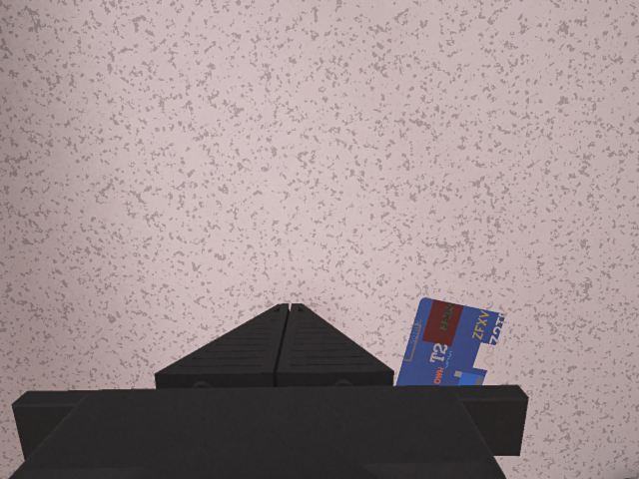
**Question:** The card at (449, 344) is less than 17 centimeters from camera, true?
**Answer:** no

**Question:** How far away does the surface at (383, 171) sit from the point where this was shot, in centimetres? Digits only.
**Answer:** 20.9

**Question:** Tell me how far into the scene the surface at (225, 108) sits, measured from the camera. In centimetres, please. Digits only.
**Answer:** 20.2

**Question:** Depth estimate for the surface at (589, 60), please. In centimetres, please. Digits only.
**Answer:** 19.9

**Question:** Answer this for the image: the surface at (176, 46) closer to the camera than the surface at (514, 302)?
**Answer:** yes

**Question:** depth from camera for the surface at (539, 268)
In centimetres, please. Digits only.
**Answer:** 22.2

